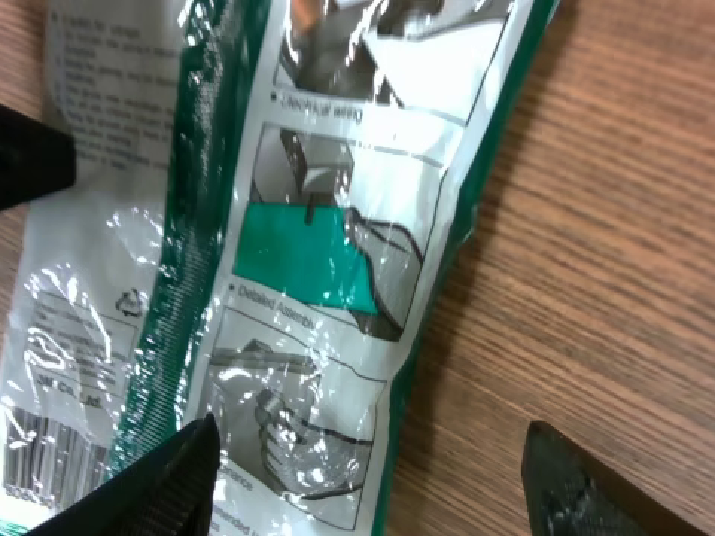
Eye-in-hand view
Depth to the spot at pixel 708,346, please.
10.1 cm.
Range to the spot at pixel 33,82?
15.2 cm.
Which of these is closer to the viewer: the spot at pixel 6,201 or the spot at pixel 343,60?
The spot at pixel 343,60.
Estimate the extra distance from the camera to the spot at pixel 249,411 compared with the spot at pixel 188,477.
4.3 cm.
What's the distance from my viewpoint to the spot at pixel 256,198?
11.7 cm.
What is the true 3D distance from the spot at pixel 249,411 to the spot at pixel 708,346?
10.7 cm.
